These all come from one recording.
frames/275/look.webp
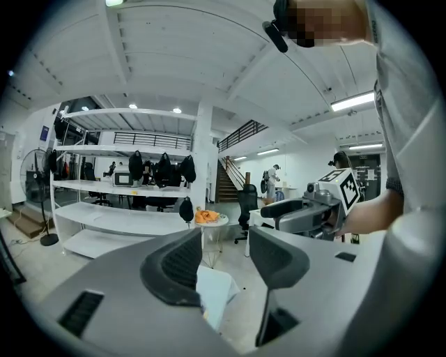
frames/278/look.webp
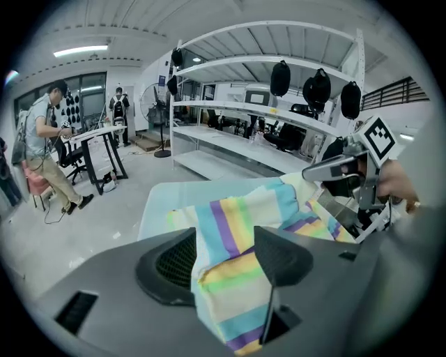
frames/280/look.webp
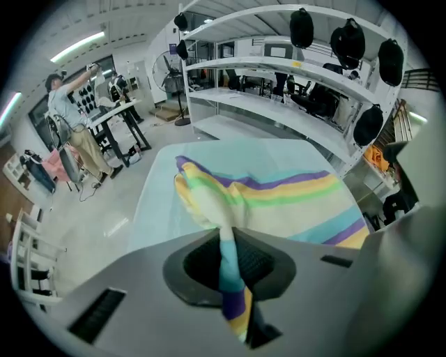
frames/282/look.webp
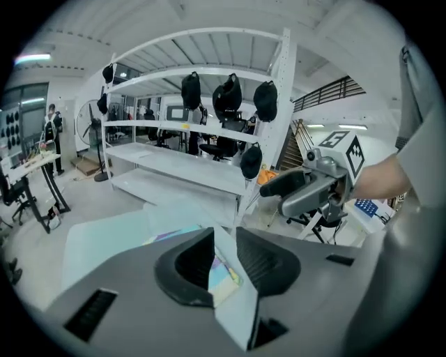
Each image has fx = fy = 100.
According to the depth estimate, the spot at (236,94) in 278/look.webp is 4.86 meters from the camera.
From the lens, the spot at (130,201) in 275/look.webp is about 1.84 meters away.
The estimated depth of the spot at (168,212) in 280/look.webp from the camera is 0.20 meters.
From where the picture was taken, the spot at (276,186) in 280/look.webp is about 0.21 meters away.
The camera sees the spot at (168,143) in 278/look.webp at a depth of 2.44 meters.
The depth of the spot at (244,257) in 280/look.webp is 0.09 meters.
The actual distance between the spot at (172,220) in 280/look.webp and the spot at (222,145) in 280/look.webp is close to 0.26 meters.
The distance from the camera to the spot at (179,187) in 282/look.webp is 1.41 meters.
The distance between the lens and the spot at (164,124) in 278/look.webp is 3.79 meters.
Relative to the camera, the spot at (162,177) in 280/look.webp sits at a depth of 0.25 meters.
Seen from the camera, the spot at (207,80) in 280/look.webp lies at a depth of 3.80 meters.
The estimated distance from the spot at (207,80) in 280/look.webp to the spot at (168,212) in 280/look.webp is 5.82 meters.
